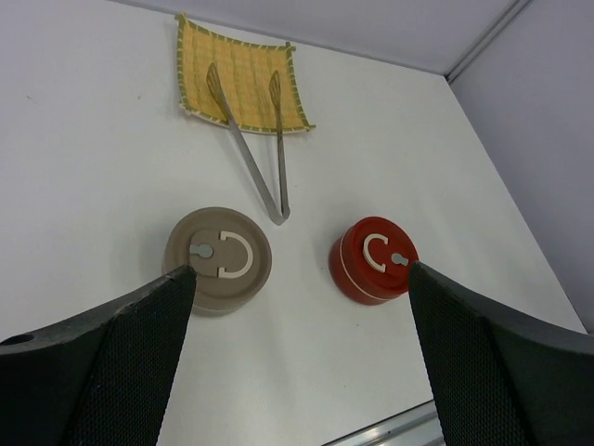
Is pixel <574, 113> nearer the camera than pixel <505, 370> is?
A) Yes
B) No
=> B) No
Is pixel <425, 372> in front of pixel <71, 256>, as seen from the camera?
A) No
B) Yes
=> A) No
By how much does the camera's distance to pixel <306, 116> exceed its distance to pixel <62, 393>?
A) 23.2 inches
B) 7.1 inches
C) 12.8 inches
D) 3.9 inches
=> A) 23.2 inches
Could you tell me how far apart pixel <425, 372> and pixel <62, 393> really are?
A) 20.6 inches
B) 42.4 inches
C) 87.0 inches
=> A) 20.6 inches
